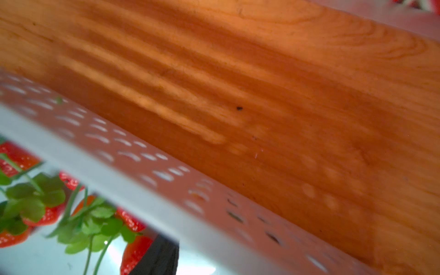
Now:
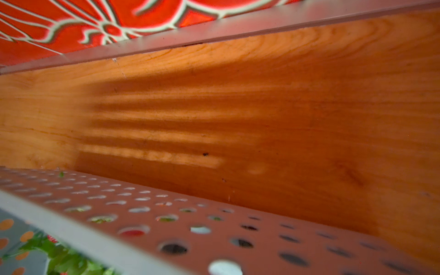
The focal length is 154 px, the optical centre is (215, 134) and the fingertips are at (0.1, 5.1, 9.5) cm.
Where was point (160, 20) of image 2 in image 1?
out of view
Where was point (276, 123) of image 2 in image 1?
[317, 98]
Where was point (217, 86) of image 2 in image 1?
[266, 40]
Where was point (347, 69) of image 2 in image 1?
[386, 70]
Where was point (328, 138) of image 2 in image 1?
[355, 124]
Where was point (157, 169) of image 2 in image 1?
[176, 109]
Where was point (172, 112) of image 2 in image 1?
[206, 51]
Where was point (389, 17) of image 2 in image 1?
[426, 40]
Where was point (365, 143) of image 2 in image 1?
[380, 134]
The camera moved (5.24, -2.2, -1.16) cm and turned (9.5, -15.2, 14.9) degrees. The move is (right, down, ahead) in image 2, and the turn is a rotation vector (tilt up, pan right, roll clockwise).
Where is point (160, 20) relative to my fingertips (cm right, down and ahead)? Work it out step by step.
In image 1: out of view, so can't triangulate
Depth by eye ≈ 17.8 cm
Right of the camera ≈ -6.4 cm
Down from the camera ≈ -12.3 cm
From the fingertips = (right, down, depth) − fingertips = (-6.4, -12.3, 17.8) − (0.1, 5.1, 9.5) = (-6.5, -17.4, 8.3) cm
Is that point where the fingertips would close? no
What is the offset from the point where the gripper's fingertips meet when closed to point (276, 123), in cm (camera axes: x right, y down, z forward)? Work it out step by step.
In image 1: (317, 98)
Lens distortion: small
Corrected for the turn = (317, 98) rotated by (-9.5, 15.2, -14.9) degrees = (369, 83)
Shift in x = 369 − 276 = 93 px
Pixels from centre = 369 − 215 = 154 px
Depth = (focal length × move right − pixels from centre × move ahead) ÷ shift = (154 × 5.24 − 154 × (-1.16)) ÷ 93 = (806.96 − (-178.64)) ÷ 93 = 985.6 ÷ 93 = 10.6 cm
Right of the camera = (x − centre x) × depth ÷ focal length = (276 − 215) × 10.6 ÷ 154 = 4.2 cm
Down from the camera = (y − centre y) × depth ÷ focal length = (123 − 134) × 10.6 ÷ 154 = -0.8 cm
From the fingertips = (right, down, depth) − fingertips = (4.2, -0.8, 10.6) − (0.1, 5.1, 9.5) = (4.1, -5.9, 1.1) cm
Is that point where the fingertips would close? no
